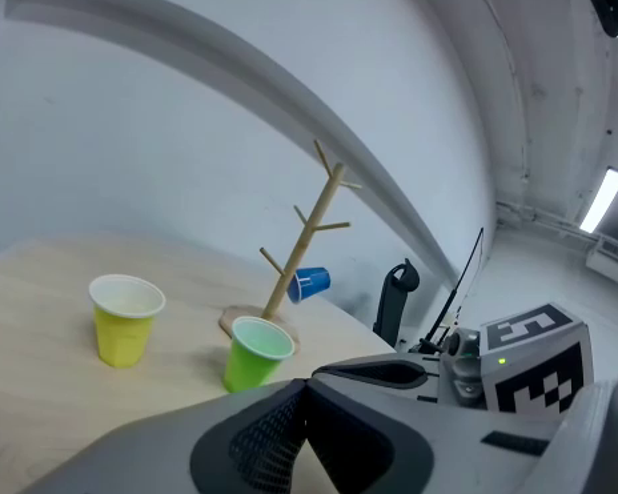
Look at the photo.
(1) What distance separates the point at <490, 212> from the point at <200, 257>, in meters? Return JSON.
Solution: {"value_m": 3.697}
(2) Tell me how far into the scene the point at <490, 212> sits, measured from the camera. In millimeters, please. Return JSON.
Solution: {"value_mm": 2490}
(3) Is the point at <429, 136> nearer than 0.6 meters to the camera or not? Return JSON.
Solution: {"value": false}
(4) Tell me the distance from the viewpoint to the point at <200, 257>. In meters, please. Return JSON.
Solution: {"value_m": 0.628}
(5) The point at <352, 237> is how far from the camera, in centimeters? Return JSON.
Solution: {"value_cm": 126.4}
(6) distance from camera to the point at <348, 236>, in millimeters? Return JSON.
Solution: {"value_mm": 1247}
